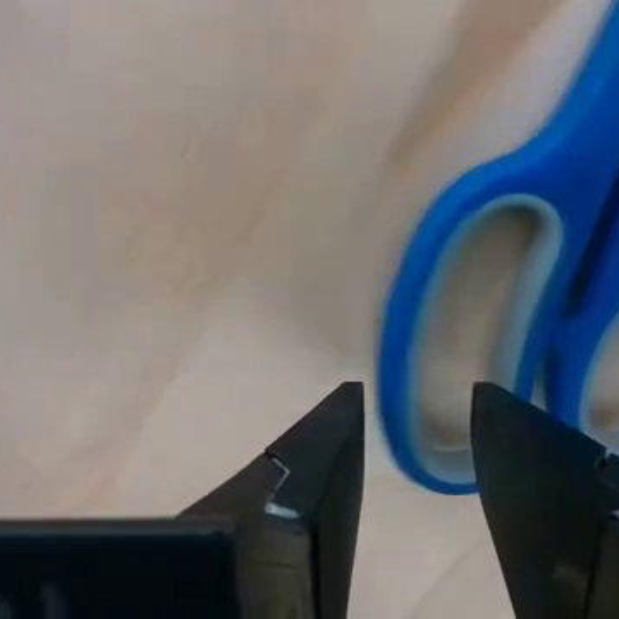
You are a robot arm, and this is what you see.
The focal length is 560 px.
Determine the lateral and vertical displacement of the end effector required to align it with the scissors in the tool frame.
A) right 1 inch and down 2 inches
B) right 1 inch and up 2 inches
C) left 1 inch and up 2 inches
D) left 1 inch and down 2 inches
Answer:
B
